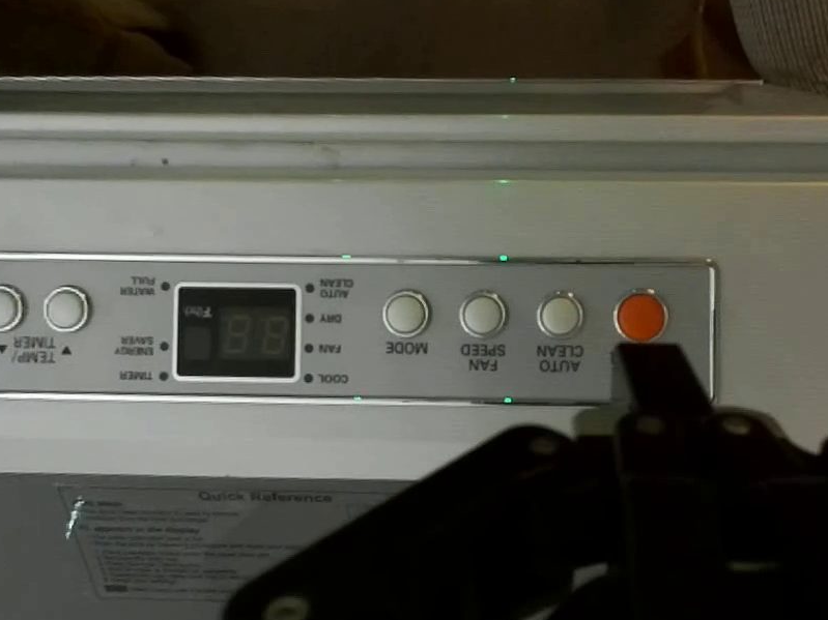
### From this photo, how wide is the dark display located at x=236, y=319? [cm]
4.0 cm

